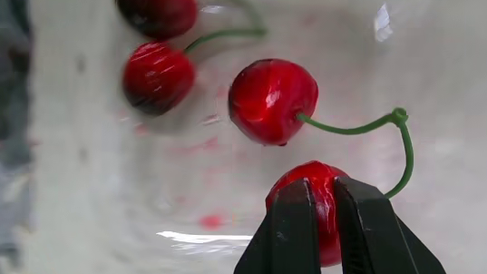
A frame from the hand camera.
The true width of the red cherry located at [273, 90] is 3 cm.
